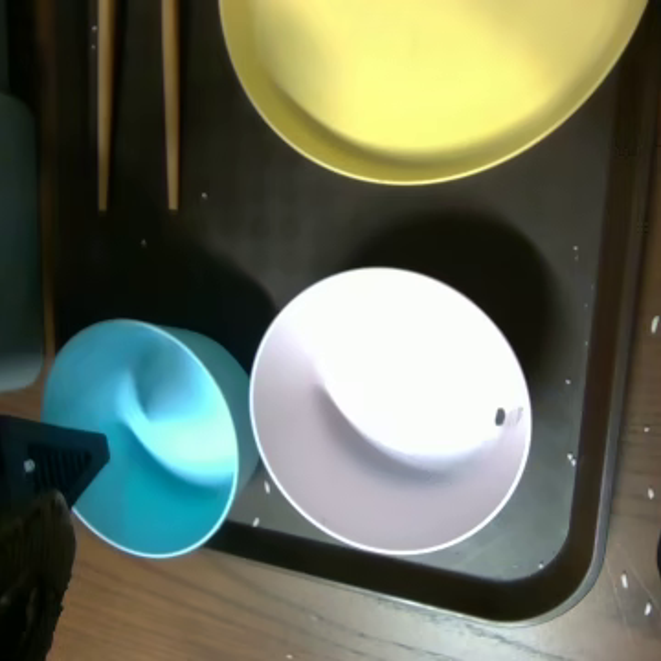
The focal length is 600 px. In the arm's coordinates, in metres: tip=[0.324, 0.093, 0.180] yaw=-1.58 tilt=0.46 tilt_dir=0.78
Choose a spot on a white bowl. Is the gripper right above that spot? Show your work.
White bowl: pixel (390, 401)
Going straight down, the gripper lands at: (495, 364)
Gap right in the image ≈ -0.050 m
Gap up in the image ≈ -0.021 m
Image right, in the arm's axes = (cos(yaw), sin(yaw)) = (cos(-1.58), sin(-1.58)) = (-0.009, -1.000)
Image up, in the arm's axes = (-sin(yaw), cos(yaw)) = (1.000, -0.009)
Move = gap right × image right + gap up × image up = -0.050 × (-0.009, -1.000) + (-0.021) × (1.000, -0.009) = (-0.021, 0.050) m
New position = tip + move = (0.324, 0.093) + (-0.021, 0.050) = (0.303, 0.143) m
Length of the move = √((-0.021)² + 0.050²) = 0.054 m
Lined up (within 0.02 m)? 0.054 ≥ 0.02, so no
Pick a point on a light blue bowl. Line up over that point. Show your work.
Light blue bowl: pixel (149, 386)
Going straight down, the gripper lands at: (495, 364)
Gap right in the image ≈ -0.192 m
Gap up in the image ≈ -0.026 m
Image right, in the arm's axes = (cos(yaw), sin(yaw)) = (cos(-1.58), sin(-1.58)) = (-0.009, -1.000)
Image up, in the arm's axes = (-sin(yaw), cos(yaw)) = (1.000, -0.009)
Move = gap right × image right + gap up × image up = -0.192 × (-0.009, -1.000) + (-0.026) × (1.000, -0.009) = (-0.024, 0.192) m
New position = tip + move = (0.324, 0.093) + (-0.024, 0.192) = (0.300, 0.285) m
Length of the move = √((-0.024)² + 0.192²) = 0.193 m
Lined up before moving (within 0.02 m)? 0.193 ≥ 0.02, so no
